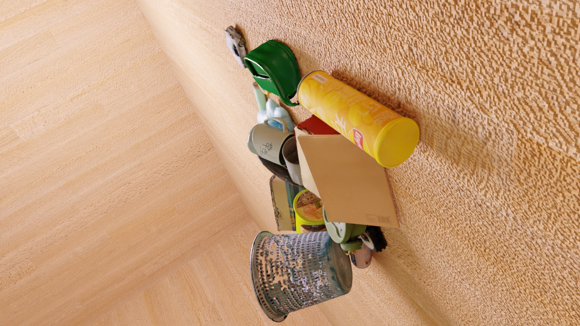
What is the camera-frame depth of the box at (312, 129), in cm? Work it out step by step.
Edge pixels: (323, 121), (304, 186)
True size across the line of sight ≈ 13.5 cm
Size in pixels = sqrt((323 - 304)^2 + (186 - 121)^2) = 68 px
Focal length ≈ 420 px
Depth = focal length * true size / size in pixels = 420 * 13.5 / 68 = 83.4 cm
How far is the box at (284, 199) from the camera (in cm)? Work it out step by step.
Edge pixels: (286, 182), (278, 230)
True size across the line of sight ≈ 13.6 cm
Size in pixels = sqrt((286 - 278)^2 + (230 - 182)^2) = 49 px
Depth = focal length * true size / size in pixels = 420 * 13.6 / 49 = 116.6 cm
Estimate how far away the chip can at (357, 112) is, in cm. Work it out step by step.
Edge pixels: (297, 85), (414, 149)
True size across the line of sight ≈ 19.7 cm
Size in pixels = sqrt((414 - 297)^2 + (149 - 85)^2) = 133 px
Depth = focal length * true size / size in pixels = 420 * 19.7 / 133 = 62.2 cm
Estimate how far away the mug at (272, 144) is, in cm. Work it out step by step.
Edge pixels: (279, 117), (268, 160)
True size across the line of sight ≈ 11.0 cm
Size in pixels = sqrt((279 - 268)^2 + (160 - 117)^2) = 44 px
Depth = focal length * true size / size in pixels = 420 * 11.0 / 44 = 105.0 cm
